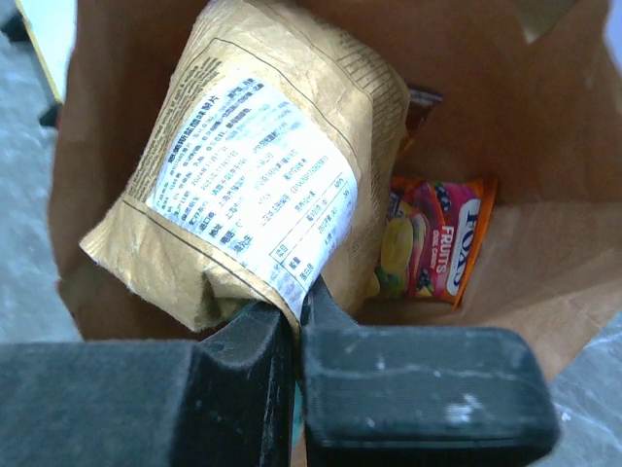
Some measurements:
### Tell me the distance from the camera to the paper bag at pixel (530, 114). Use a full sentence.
From the lens, the paper bag at pixel (530, 114) is about 22.0 cm away.

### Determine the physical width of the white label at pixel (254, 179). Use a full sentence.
The white label at pixel (254, 179) is approximately 6.4 cm in width.

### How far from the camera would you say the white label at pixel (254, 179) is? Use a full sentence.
In camera coordinates, the white label at pixel (254, 179) has a depth of 11.5 cm.

